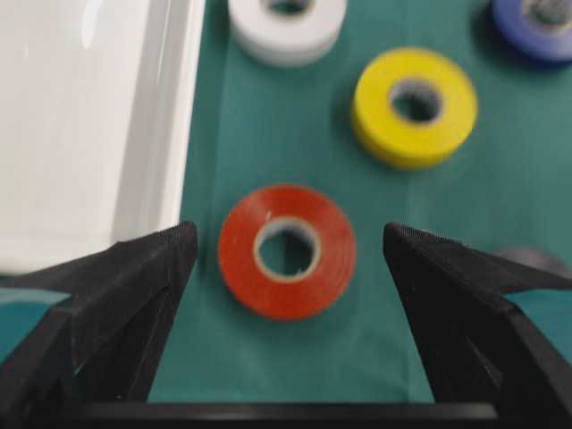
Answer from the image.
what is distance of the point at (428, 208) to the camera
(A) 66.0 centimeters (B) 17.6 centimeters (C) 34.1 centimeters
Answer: C
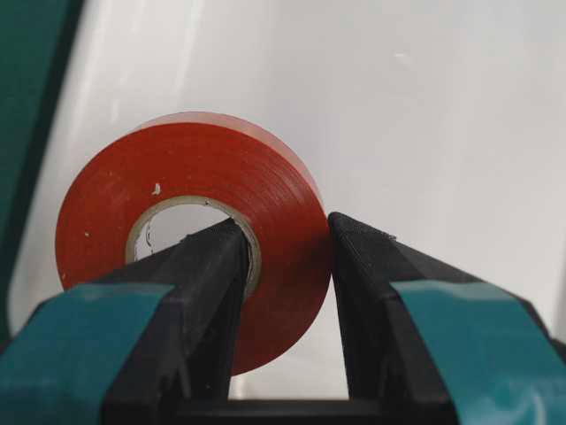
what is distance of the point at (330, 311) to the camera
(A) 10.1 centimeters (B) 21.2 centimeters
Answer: B
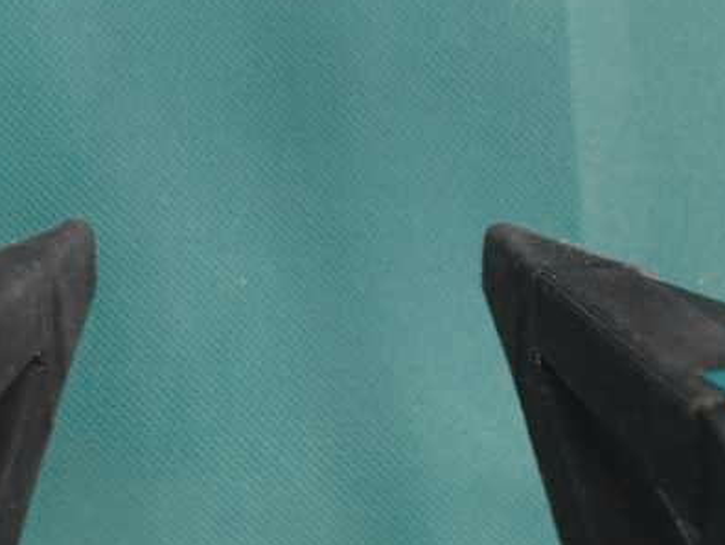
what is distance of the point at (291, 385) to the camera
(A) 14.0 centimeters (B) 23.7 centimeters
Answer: B
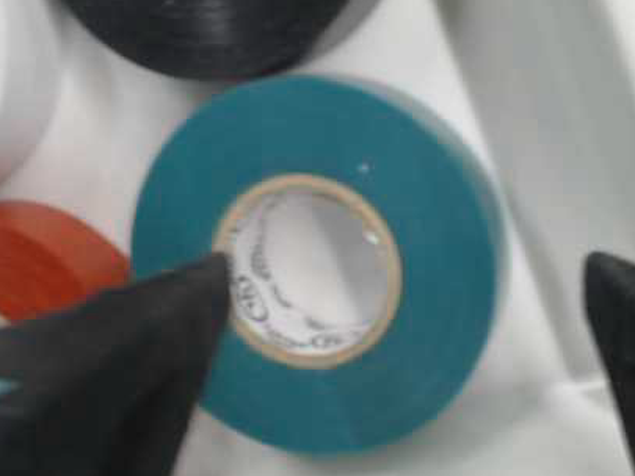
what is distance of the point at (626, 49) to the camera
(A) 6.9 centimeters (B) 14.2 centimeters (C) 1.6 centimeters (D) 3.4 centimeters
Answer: B
